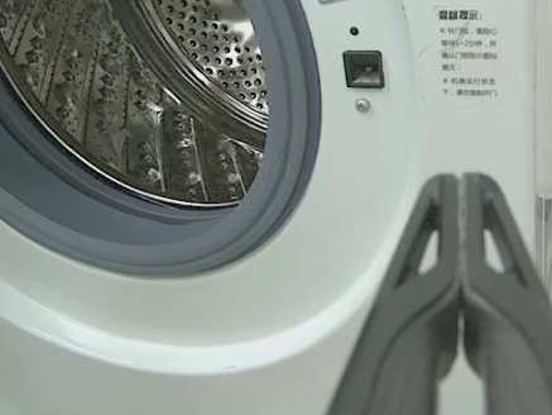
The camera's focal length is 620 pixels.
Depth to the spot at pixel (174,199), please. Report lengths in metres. 0.615 m.
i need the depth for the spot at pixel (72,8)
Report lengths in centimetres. 75.4 cm.
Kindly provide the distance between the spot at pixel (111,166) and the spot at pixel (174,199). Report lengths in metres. 0.078 m.
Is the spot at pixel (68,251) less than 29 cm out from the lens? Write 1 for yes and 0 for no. 0
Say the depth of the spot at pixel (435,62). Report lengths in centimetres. 31.4 cm.
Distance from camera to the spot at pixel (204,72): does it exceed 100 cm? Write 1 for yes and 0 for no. 0
